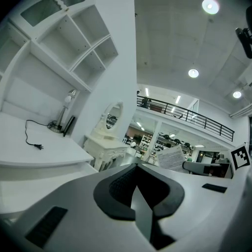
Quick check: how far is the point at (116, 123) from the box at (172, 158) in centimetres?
162 cm
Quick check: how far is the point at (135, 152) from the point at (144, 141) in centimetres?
91 cm
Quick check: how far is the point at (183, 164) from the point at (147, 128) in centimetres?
498 cm
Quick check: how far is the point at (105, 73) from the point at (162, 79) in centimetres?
485 cm
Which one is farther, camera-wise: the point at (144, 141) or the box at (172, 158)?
the point at (144, 141)
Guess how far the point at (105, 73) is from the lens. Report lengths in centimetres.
73 cm
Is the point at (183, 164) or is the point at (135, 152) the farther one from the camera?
the point at (135, 152)
